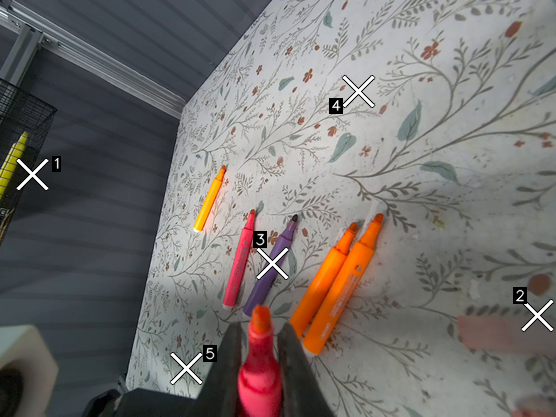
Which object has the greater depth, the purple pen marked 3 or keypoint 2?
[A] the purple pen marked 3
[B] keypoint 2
A

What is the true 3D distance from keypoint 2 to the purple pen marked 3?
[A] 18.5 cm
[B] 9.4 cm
A

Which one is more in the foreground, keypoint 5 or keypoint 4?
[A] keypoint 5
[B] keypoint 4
B

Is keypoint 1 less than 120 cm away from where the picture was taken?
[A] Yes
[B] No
A

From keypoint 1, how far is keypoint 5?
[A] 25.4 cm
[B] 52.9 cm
B

